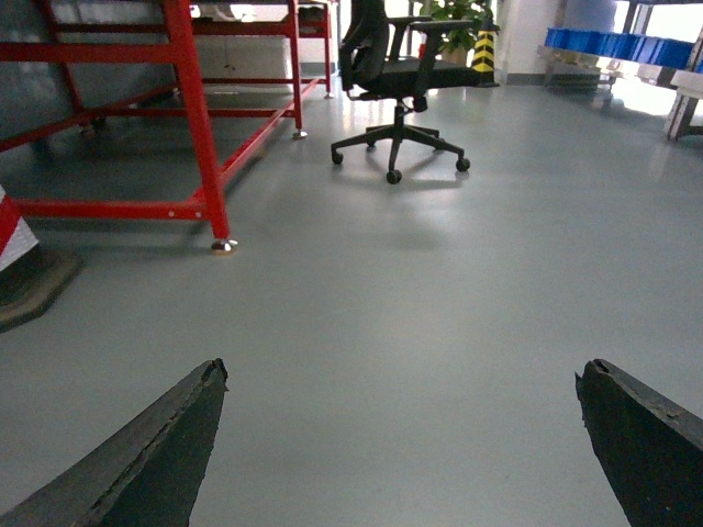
Input: Which one is more in the foreground, the spot at pixel [434, 459] or the spot at pixel [296, 90]?
Output: The spot at pixel [434, 459].
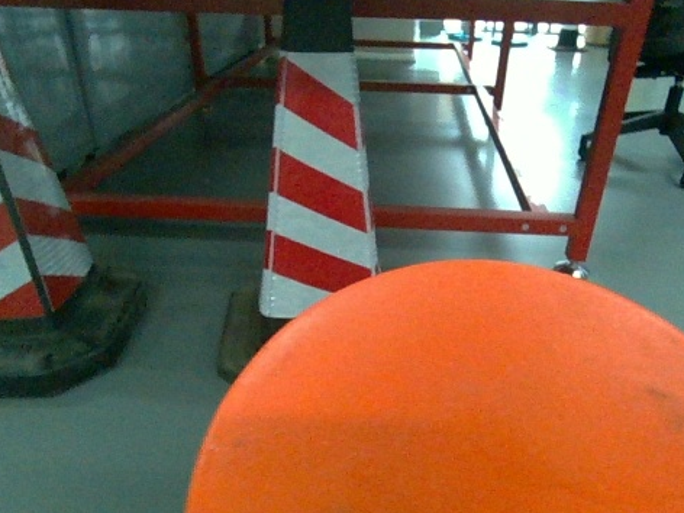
Input: Which one is more in the foreground, the spot at pixel [48, 164] or the spot at pixel [283, 465]?
Output: The spot at pixel [283, 465].
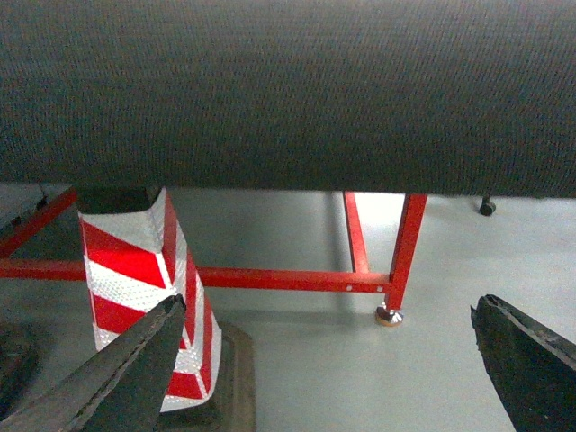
Input: Which one is more in the foreground, the spot at pixel [441, 15] or the spot at pixel [548, 358]?
Output: The spot at pixel [548, 358].
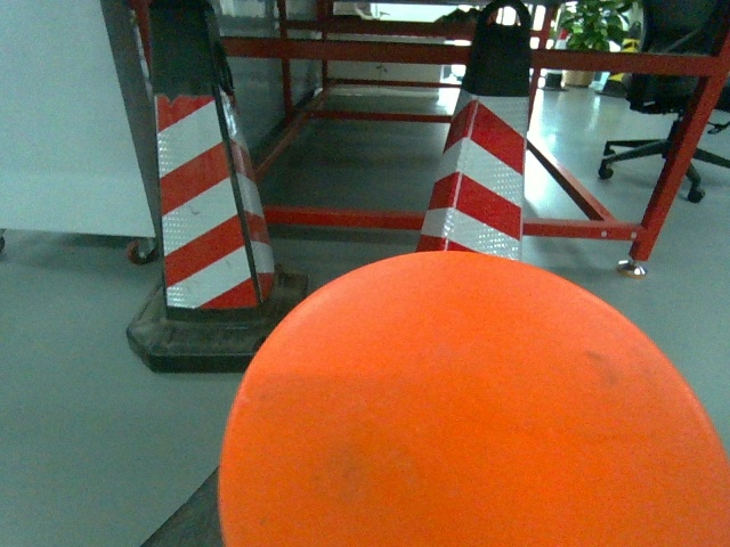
Input: Which one is more in the foreground, the spot at pixel [403, 419] or the spot at pixel [195, 211]?
Output: The spot at pixel [403, 419].
